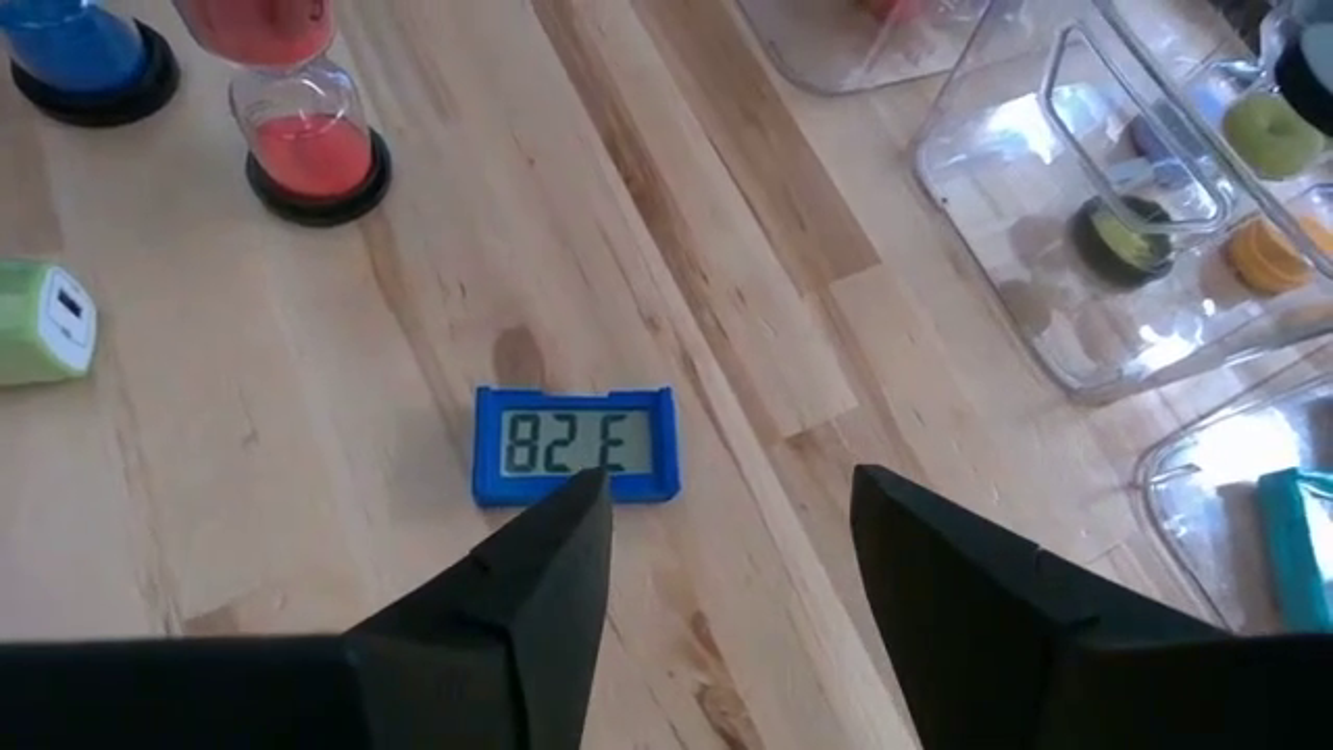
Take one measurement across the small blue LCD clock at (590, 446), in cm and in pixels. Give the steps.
Physical size ≈ 6.2 cm
Edges: (473, 446), (677, 446)
Size in pixels = 677 - 473 = 204 px
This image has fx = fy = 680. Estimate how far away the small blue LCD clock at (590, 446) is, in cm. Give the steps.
Depth = focal length · physical size / size in pixels = 680 · 6.2 / 204 = 20.7 cm
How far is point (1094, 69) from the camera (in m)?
0.214
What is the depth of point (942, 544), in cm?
7.7
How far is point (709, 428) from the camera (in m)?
0.234
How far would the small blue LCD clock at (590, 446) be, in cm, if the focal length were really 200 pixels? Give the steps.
Depth = focal length · physical size / size in pixels = 200 · 6.2 / 204 = 6.1 cm
